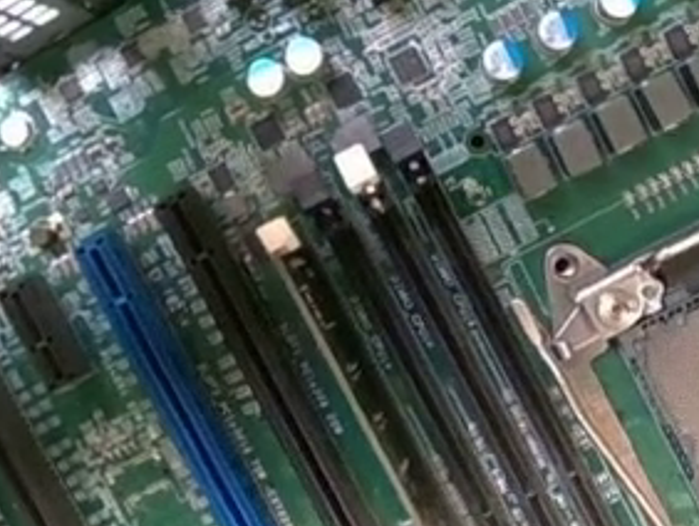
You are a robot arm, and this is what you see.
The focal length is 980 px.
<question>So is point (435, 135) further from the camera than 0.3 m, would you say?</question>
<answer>no</answer>
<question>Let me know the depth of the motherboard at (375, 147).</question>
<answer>Approximately 0.205 m.</answer>
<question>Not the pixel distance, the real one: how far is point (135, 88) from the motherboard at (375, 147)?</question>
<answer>About 0.056 m.</answer>
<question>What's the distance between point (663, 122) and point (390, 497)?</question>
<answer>It's about 0.099 m.</answer>
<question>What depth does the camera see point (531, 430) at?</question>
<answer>Estimated at 0.212 m.</answer>
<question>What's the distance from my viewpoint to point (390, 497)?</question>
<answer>0.217 m or so.</answer>
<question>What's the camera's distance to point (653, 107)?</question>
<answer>That's 0.201 m.</answer>
